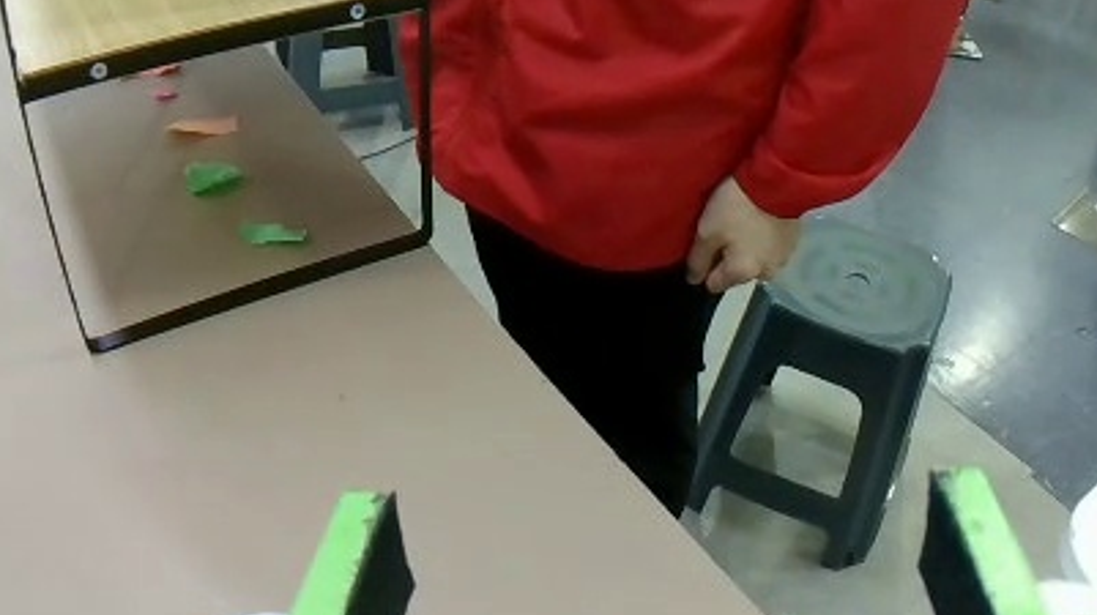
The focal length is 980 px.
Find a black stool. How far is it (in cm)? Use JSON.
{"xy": [830, 359], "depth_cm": 126.5}
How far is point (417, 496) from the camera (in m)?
0.424
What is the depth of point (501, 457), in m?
0.449
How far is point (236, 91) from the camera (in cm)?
70.3
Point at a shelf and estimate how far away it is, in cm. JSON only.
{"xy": [91, 6], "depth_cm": 43.1}
